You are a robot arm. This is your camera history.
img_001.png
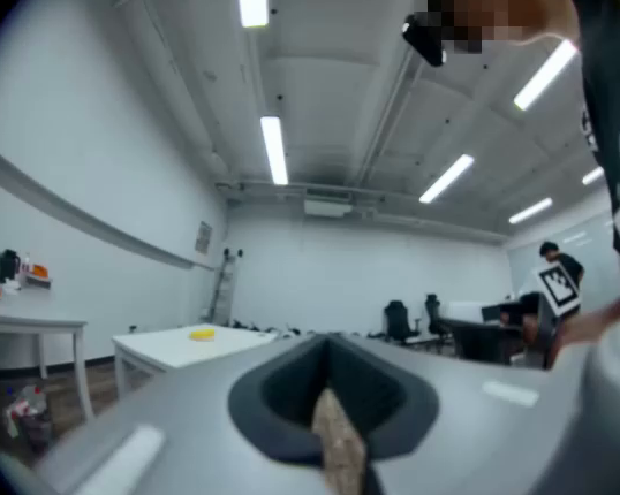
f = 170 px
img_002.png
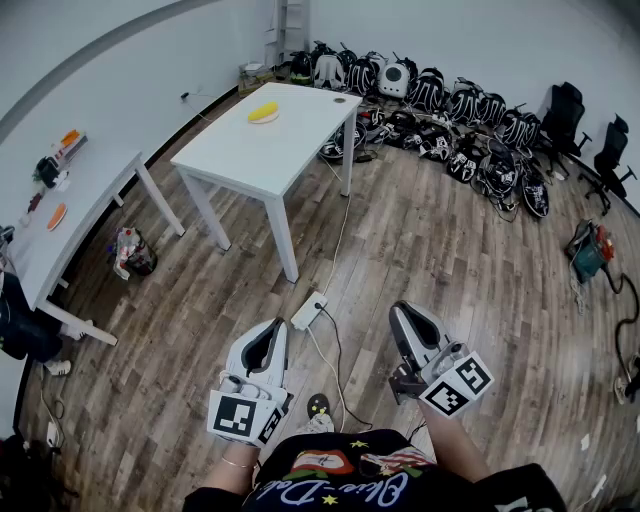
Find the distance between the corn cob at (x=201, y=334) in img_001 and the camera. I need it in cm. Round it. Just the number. 85
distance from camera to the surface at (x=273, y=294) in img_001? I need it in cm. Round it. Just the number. 356
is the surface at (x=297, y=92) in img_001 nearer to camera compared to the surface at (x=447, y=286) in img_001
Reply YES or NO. YES.
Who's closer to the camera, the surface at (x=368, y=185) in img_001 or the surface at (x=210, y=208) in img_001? surface at (x=210, y=208) in img_001
